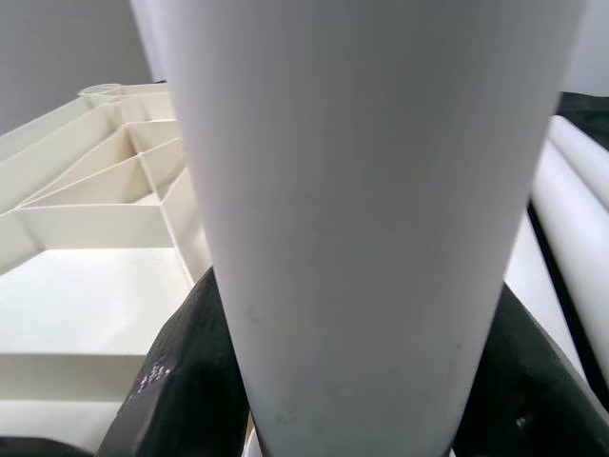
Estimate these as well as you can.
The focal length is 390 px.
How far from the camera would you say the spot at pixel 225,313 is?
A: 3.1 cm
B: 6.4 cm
B
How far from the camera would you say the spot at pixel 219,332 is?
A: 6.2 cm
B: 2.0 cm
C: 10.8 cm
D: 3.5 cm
A
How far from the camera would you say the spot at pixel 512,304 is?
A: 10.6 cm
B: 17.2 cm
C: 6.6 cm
C
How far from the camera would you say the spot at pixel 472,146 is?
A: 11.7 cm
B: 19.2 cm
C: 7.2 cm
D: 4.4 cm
D
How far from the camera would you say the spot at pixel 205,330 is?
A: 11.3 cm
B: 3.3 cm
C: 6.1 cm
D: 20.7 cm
C
